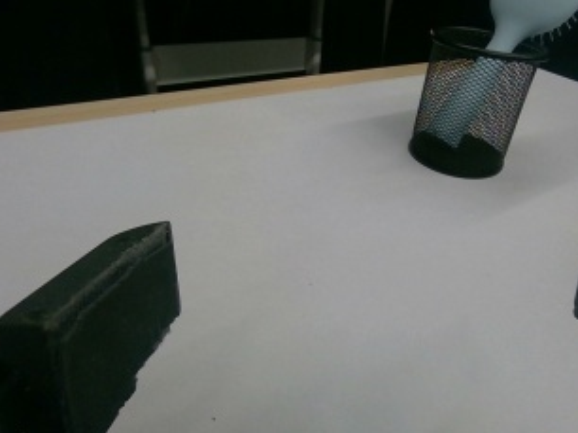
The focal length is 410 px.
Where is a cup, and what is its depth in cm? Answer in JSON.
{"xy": [476, 82], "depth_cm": 29.0}
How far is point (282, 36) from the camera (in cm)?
184.3
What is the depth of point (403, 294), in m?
0.224
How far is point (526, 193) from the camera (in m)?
0.330
